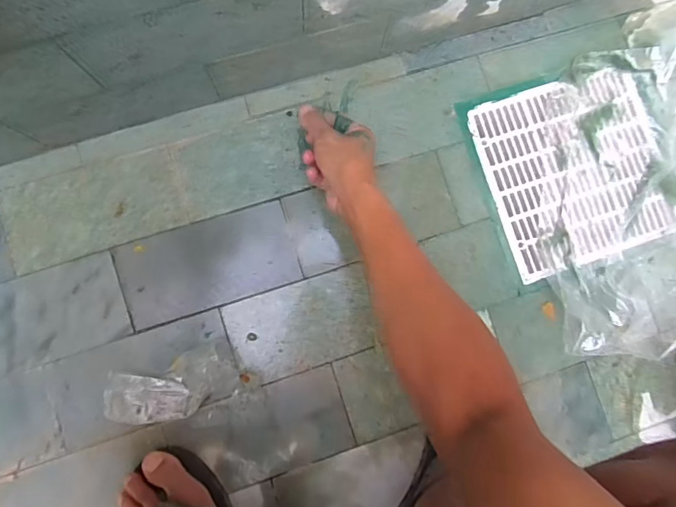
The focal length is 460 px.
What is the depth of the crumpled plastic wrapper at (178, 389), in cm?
50.9
